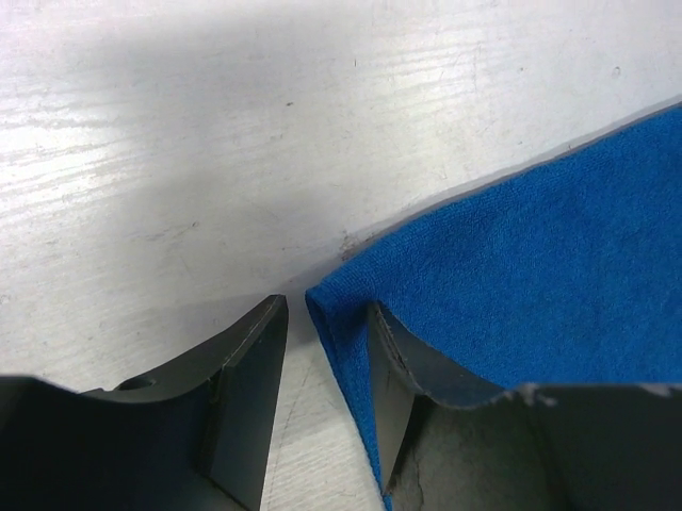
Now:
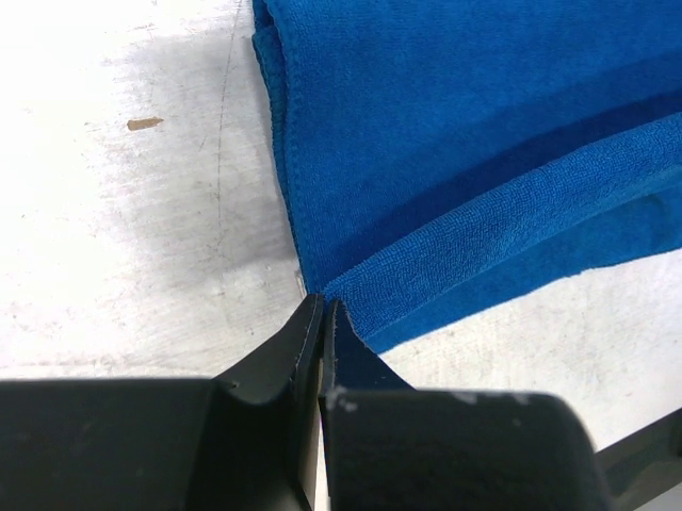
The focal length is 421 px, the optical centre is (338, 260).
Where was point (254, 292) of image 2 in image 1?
out of view
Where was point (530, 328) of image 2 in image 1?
out of view
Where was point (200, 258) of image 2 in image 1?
out of view
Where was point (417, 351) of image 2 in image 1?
out of view
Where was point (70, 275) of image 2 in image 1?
out of view
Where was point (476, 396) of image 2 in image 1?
on the gripper
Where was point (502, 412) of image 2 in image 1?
on the gripper
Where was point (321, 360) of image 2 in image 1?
on the gripper
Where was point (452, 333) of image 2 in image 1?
out of view
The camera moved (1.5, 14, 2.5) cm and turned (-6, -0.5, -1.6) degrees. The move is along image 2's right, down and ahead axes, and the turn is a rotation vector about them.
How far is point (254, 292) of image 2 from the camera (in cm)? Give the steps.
Match in image 1: out of view, so can't triangulate
Estimated depth ≈ 19.5 cm
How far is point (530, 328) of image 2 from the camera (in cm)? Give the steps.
Match in image 1: out of view, so can't triangulate
Estimated depth ≈ 27.4 cm
